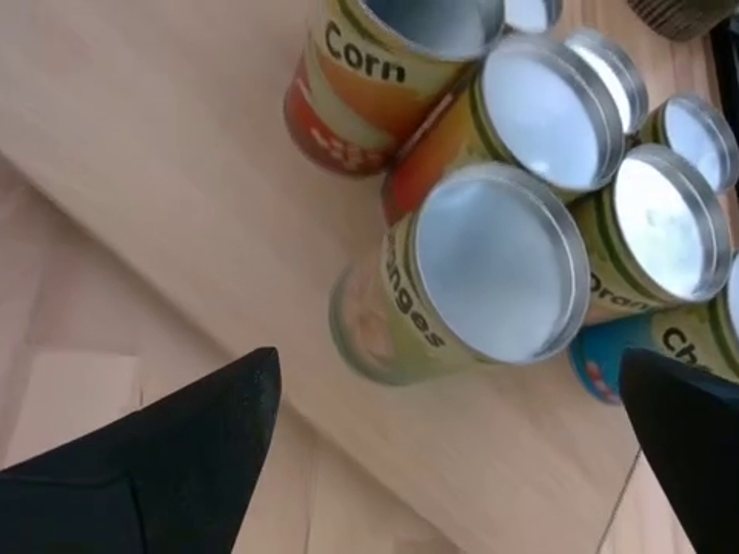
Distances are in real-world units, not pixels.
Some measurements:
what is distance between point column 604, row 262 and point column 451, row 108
8.8 cm.
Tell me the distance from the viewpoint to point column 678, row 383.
8.3 cm.
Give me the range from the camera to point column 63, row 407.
23.0 cm.
